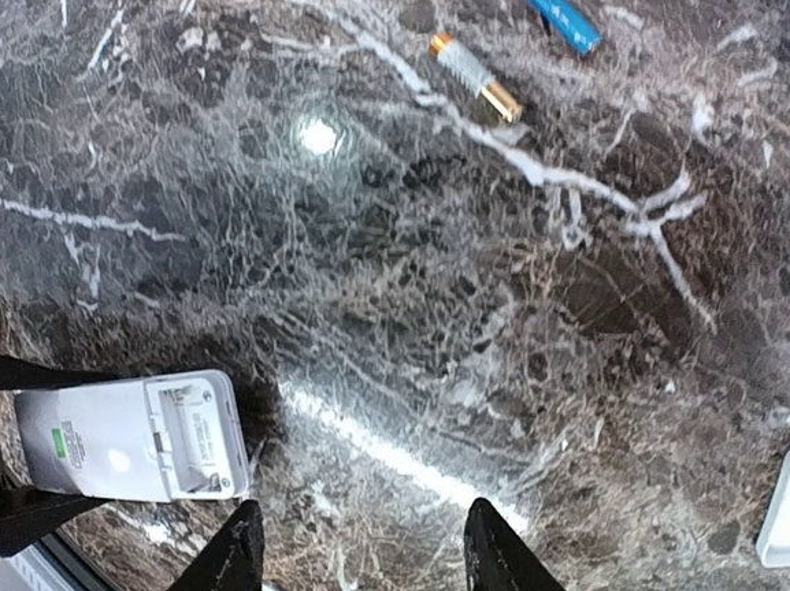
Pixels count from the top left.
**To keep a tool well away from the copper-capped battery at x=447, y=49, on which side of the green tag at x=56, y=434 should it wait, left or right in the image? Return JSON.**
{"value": "left"}

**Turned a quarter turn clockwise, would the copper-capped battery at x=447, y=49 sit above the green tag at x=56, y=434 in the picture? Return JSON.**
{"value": "no"}

